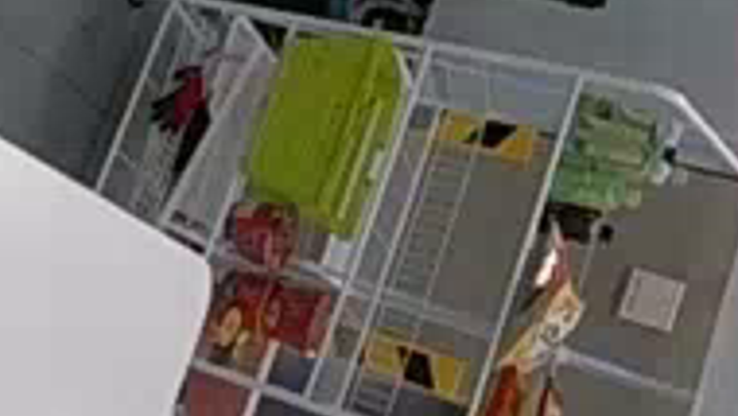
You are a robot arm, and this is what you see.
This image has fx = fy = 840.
Answer this for the image: the surface at (87,25) closer to the camera than the surface at (596,336)? Reply YES or NO.
Answer: YES
Farther one, the surface at (549,351) or the surface at (491,110)? Reply in plain English.
Answer: It would be the surface at (491,110).
Note to self: check how much farther the surface at (141,83) is from the camera than the surface at (75,363). Reply in plain English.
Answer: Roughly 127 centimeters.
the depth at the surface at (238,173)? Reply in plain English.
Answer: Around 160 centimeters.
